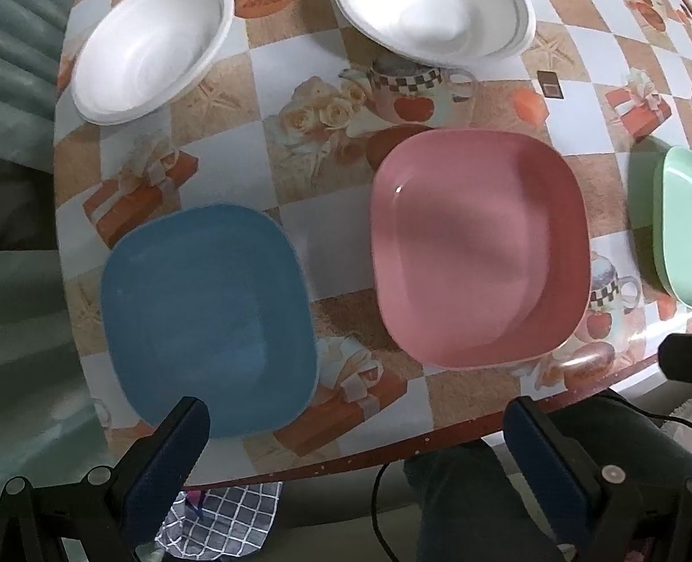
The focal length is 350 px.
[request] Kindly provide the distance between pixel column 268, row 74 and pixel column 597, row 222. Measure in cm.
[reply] 31.8 cm
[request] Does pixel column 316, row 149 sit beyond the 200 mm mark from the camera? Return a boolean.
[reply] true
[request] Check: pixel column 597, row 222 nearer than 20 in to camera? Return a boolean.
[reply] true
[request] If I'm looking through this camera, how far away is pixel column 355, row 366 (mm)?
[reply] 262 mm
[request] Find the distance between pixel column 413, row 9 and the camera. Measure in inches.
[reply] 9.9 in
